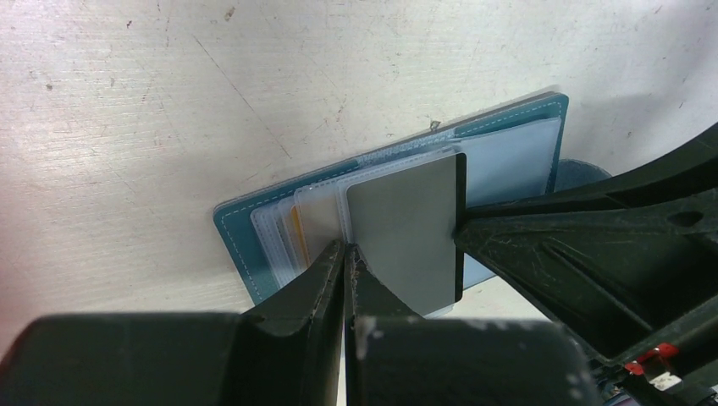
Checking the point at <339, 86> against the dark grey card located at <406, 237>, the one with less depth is the point at <339, 86>.
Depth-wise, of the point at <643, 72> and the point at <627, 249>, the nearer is the point at <627, 249>.
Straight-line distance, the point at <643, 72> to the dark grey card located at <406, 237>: 0.15 m.
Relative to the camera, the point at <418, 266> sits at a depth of 0.18 m.
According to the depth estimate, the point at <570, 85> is 0.17 m from the camera.
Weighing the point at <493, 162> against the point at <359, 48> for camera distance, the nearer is the point at <359, 48>.
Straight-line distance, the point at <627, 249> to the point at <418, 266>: 0.08 m.
